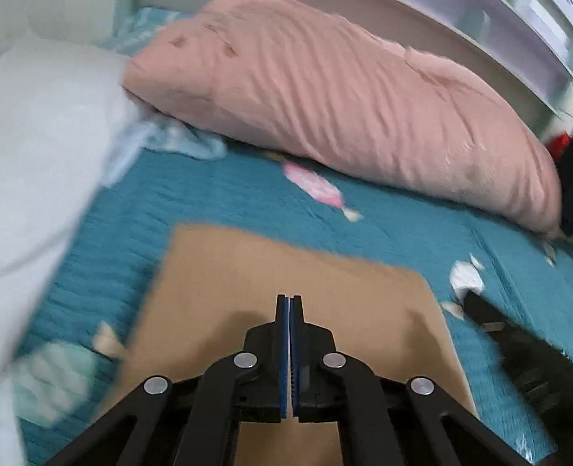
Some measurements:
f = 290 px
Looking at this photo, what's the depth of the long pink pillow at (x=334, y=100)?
about 36.5 centimetres
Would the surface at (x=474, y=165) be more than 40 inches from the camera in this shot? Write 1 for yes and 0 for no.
0
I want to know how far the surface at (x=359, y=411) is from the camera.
about 5.7 centimetres
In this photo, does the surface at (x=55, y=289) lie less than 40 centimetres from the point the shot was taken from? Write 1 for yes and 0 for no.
1
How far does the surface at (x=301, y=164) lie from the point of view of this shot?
about 45.5 centimetres
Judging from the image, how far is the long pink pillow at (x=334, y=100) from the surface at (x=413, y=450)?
about 39.7 centimetres
